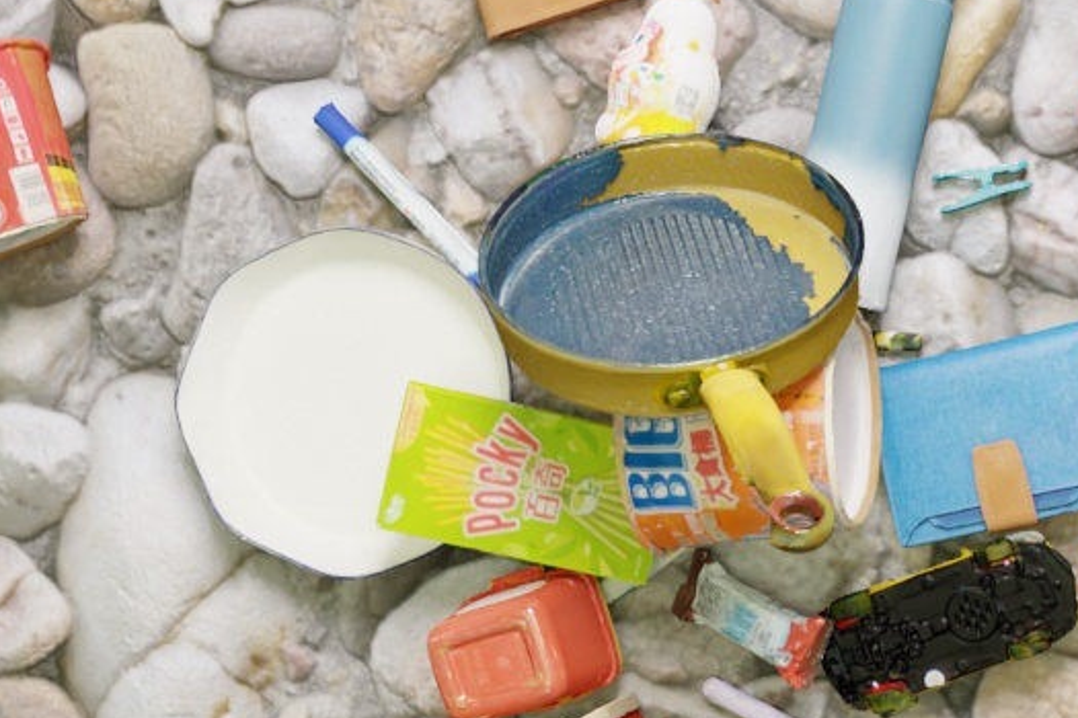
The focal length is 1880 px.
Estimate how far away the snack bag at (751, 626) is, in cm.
106.6
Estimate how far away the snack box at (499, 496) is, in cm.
106.2
